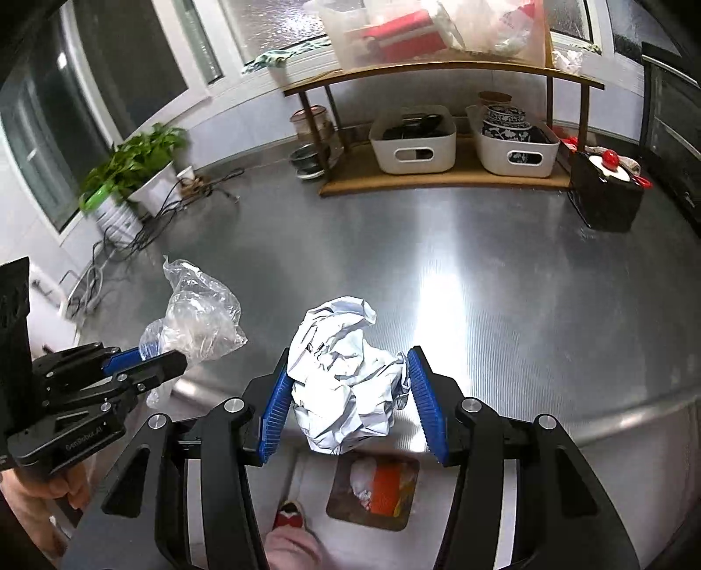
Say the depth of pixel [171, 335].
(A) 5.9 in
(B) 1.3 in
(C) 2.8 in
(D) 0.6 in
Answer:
A
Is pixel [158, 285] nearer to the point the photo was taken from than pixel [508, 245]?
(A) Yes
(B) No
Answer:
B
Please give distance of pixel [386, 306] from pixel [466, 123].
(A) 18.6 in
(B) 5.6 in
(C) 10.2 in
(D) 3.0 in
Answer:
A
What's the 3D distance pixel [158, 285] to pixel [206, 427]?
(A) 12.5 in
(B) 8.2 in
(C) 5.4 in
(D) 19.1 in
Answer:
D
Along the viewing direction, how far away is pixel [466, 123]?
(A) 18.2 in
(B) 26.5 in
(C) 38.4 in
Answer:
A
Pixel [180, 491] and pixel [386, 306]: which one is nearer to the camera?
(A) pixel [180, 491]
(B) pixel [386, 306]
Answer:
A
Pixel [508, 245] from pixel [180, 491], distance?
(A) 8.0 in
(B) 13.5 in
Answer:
B
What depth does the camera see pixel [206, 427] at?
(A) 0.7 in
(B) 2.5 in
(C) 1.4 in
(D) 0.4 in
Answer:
B
